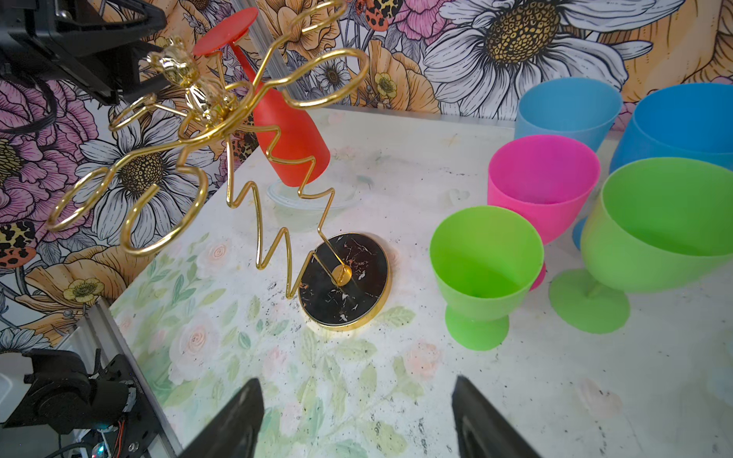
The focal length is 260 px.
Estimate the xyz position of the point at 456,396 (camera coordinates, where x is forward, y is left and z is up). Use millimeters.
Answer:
(91, -32, -56)

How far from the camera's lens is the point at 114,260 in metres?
0.60

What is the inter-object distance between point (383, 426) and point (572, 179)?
12.66 inches

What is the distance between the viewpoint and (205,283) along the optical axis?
20.48 inches

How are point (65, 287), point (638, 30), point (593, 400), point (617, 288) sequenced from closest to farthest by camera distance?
point (617, 288) < point (593, 400) < point (638, 30) < point (65, 287)

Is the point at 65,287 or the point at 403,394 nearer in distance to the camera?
the point at 403,394

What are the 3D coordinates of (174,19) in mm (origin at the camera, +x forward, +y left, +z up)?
(583, 425, 432)

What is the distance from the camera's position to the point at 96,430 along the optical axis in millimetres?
385

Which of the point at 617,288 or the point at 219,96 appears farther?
the point at 617,288

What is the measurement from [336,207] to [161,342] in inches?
16.09

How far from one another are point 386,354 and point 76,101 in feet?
2.36

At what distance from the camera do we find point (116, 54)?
26.6 cm

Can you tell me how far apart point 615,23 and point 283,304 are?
605mm

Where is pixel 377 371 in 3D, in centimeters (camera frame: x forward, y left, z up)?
(33.8, -1.4, -17.7)

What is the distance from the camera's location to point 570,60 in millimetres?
425

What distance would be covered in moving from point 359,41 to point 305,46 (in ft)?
0.59

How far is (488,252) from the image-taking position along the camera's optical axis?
267 mm

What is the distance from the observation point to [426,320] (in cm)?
35.7

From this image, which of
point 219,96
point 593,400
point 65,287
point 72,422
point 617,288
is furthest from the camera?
point 65,287

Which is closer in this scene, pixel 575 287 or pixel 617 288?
pixel 617 288

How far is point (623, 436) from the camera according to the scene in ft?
0.81

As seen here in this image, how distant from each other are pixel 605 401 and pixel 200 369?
54.5cm

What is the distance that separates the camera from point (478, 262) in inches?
10.99
